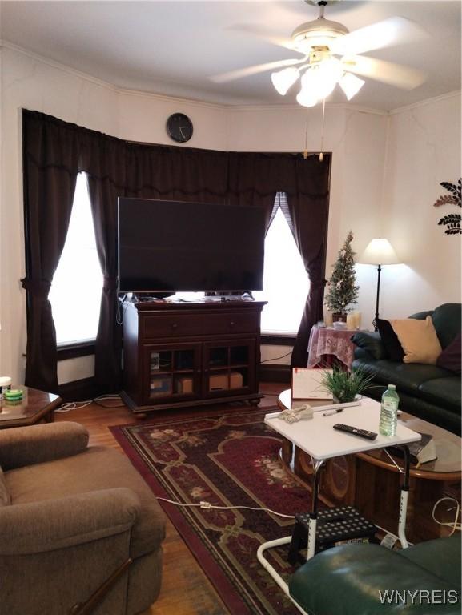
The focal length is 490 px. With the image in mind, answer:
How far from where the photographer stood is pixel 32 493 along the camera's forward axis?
6.29 ft

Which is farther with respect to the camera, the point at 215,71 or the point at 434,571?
the point at 215,71

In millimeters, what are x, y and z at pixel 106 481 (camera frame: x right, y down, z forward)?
(-518, 723, 2023)

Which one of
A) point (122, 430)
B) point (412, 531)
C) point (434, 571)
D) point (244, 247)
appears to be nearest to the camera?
point (434, 571)

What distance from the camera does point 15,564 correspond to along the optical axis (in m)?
1.55

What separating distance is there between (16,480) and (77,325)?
242 centimetres

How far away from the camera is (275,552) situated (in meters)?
2.25

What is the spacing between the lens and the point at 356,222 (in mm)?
4965

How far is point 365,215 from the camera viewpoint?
197 inches

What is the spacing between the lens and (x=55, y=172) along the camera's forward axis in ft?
12.6

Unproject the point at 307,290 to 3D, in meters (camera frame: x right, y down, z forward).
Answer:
(0.79, -0.18, 5.01)

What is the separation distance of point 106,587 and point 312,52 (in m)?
2.70

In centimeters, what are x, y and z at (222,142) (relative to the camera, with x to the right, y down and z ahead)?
(-9, -165, 488)

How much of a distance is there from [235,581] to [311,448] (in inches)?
27.4

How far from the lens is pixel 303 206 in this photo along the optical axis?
488cm

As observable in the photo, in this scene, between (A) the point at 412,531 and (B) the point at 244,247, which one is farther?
(B) the point at 244,247

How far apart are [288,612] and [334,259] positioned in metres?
3.56

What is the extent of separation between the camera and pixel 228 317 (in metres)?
4.20

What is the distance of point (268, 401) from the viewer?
4.48 meters

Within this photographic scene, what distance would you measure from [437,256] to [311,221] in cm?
123

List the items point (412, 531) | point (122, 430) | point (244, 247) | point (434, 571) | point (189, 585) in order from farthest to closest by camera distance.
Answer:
point (244, 247) > point (122, 430) > point (412, 531) > point (189, 585) > point (434, 571)

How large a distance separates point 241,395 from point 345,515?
2.12 metres

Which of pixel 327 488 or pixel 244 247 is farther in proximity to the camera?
pixel 244 247
